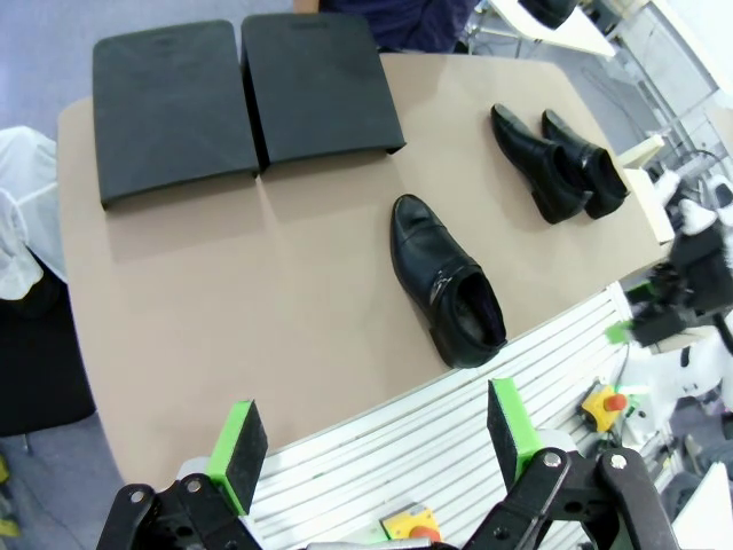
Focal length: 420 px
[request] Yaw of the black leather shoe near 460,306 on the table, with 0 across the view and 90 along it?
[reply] 66°
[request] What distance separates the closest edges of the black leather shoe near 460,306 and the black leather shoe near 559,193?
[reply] 250 mm
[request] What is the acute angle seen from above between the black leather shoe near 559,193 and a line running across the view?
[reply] 60°
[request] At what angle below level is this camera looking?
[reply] 64°
